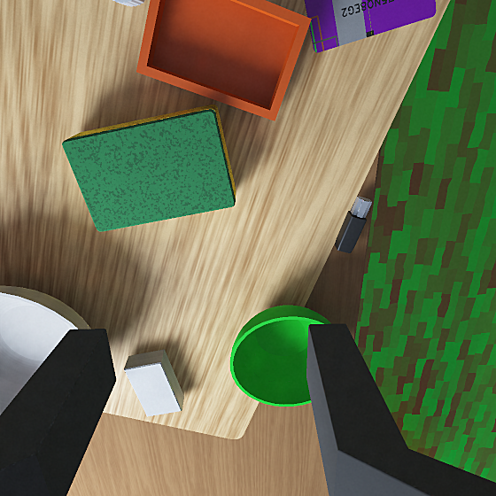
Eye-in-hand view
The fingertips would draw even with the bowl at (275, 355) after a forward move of 25.9 cm.
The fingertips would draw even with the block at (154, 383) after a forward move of 24.3 cm.
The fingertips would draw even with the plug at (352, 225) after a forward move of 24.3 cm.
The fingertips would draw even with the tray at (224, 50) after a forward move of 24.5 cm.
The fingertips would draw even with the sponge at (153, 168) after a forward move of 22.0 cm.
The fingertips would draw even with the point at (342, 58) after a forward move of 24.9 cm.
